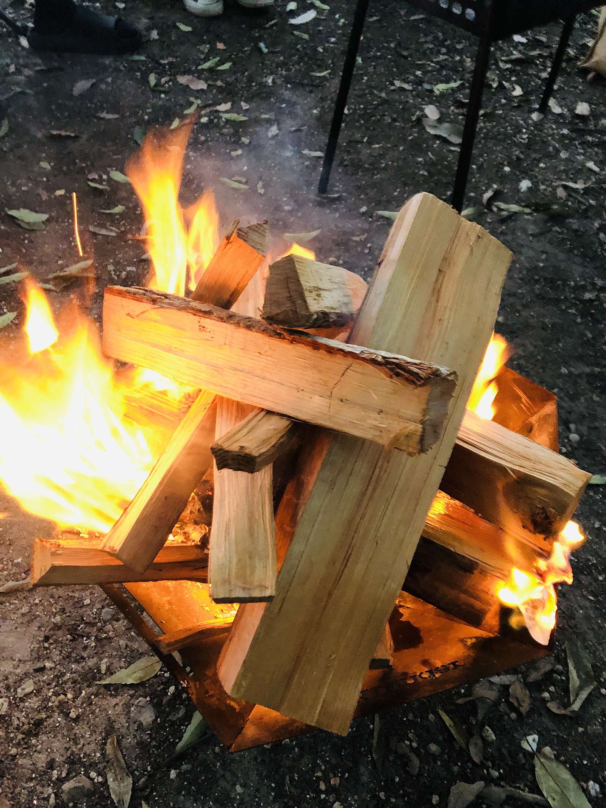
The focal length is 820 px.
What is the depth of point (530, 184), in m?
1.527
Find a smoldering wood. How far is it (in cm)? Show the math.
Location: (282, 368)
Edge pixels: (105, 315), (444, 417)
Span in pixels = sqrt((444 - 105)^2 + (417 - 315)^2) = 354 px
Physical span ≈ 25.8 cm
Distance from the camera = focal length * physical span / span in pixels = 820 * 25.8 / 354 = 59.8 cm
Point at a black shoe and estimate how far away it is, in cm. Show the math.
Location: (88, 35)
Edge pixels: (27, 36), (141, 34)
Span in pixels = sqrt((141 - 27)^2 + (36 - 34)^2) = 114 px
Physical span ≈ 21.9 cm
Distance from the camera = focal length * physical span / span in pixels = 820 * 21.9 / 114 = 157.5 cm
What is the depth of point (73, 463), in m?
0.813
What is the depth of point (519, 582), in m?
0.678
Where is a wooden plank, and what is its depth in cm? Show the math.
Location: (372, 481)
Edge pixels: (287, 715), (464, 222)
Span in pixels = sqrt((464 - 287)^2 + (715 - 222)^2) = 524 px
Physical span ≈ 39.3 cm
Distance from the camera = focal length * physical span / span in pixels = 820 * 39.3 / 524 = 61.5 cm
